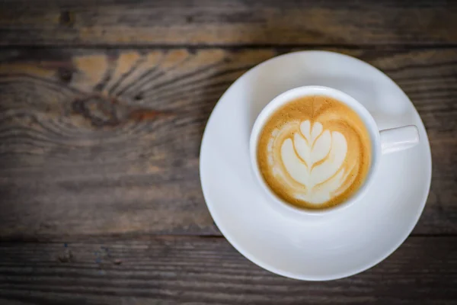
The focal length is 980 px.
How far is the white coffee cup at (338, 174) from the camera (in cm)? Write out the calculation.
Opposite edges: (249, 140), (418, 140)
True size: about 10.7 cm
Size in the image = 418 - 249 = 169 px
Depth = focal length * true size / size in the image = 980 * 10.7 / 169 = 62.0 cm
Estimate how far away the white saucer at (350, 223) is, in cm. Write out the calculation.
Opposite edges: (199, 165), (432, 165)
True size: about 15.3 cm
Size in the image = 432 - 199 = 233 px
Depth = focal length * true size / size in the image = 980 * 15.3 / 233 = 64.4 cm
